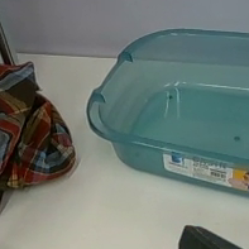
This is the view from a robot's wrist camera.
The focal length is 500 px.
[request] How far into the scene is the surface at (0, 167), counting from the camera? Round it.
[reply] 61 cm
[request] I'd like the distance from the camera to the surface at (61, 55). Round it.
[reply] 95 cm
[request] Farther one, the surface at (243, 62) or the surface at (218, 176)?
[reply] the surface at (243, 62)
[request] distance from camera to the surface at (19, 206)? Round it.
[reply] 66 cm
